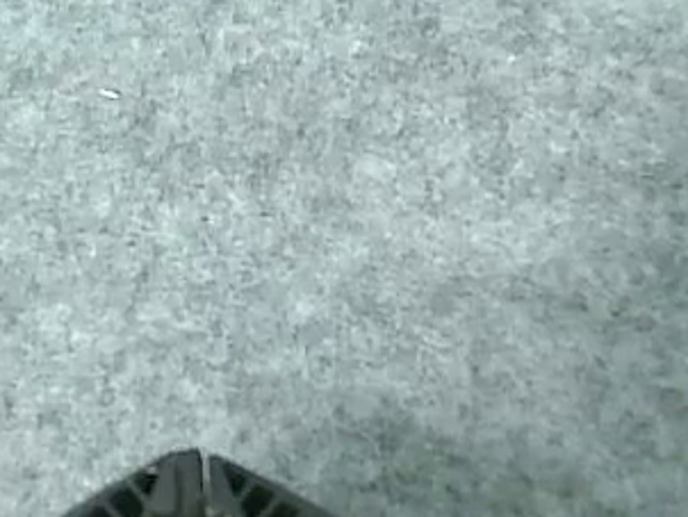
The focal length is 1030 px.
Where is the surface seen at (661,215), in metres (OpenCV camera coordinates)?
(0.053, -0.007, 0.177)

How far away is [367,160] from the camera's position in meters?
0.18

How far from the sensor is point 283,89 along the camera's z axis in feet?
0.62

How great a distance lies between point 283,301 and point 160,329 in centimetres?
2.1

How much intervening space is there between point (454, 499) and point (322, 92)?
77 mm

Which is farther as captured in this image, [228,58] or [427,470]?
[228,58]

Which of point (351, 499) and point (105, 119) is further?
point (105, 119)

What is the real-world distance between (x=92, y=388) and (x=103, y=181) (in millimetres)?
39

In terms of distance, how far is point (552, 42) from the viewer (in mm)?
191

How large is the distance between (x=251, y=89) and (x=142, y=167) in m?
0.03

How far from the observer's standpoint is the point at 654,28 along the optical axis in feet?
0.63

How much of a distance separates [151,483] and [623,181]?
3.90 inches

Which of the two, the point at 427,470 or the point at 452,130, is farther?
the point at 452,130

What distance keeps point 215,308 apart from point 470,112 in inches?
2.26

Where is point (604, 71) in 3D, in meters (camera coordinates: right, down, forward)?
(0.046, -0.033, 0.188)

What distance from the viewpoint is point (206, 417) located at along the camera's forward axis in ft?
0.54

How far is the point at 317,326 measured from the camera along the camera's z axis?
0.562ft

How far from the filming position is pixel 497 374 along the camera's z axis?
167 millimetres

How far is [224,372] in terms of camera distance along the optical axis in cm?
16.9

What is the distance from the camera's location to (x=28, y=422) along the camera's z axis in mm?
166

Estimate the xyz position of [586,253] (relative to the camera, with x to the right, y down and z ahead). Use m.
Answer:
(0.040, -0.001, 0.175)
